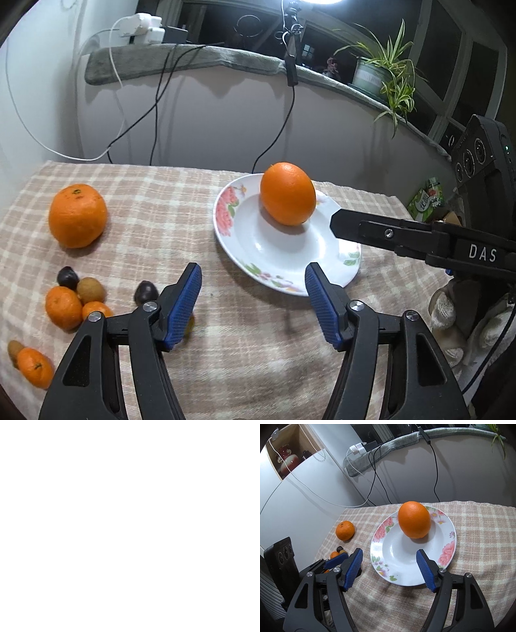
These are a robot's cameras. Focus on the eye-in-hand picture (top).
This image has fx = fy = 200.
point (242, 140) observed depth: 45 cm.
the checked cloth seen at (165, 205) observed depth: 24 cm.
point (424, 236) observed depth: 7 cm.
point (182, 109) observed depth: 38 cm.
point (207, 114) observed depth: 40 cm.
